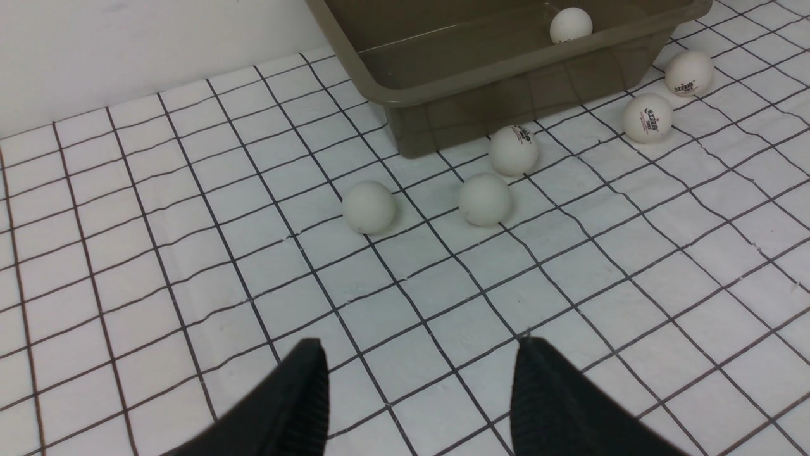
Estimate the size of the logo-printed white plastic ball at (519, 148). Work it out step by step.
True size: about 3.9 cm
Edges: (489, 156), (538, 144)
Size in pixels = sqrt((538 - 489)^2 + (156 - 144)^2) = 50 px
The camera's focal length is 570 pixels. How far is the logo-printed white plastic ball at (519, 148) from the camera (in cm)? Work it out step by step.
Distance from the camera = focal length * true size / size in pixels = 570 * 3.9 / 50 = 44.5 cm
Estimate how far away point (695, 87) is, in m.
0.514
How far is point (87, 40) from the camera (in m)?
0.501
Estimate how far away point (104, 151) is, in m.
0.508
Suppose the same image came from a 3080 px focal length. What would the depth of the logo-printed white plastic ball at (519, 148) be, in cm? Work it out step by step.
Distance from the camera = focal length * true size / size in pixels = 3080 * 3.9 / 50 = 240.2 cm
